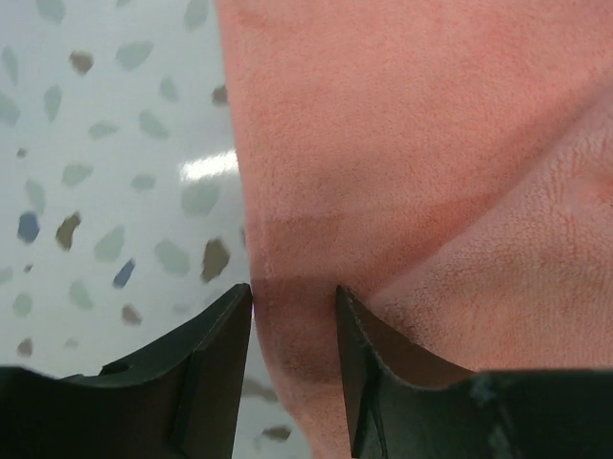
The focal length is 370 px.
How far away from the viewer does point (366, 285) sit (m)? 0.142
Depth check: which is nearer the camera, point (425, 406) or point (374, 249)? point (425, 406)
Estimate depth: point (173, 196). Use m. 0.159
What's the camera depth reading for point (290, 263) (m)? 0.145
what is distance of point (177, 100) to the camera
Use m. 0.152
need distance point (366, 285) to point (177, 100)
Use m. 0.106
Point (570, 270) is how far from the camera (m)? 0.122
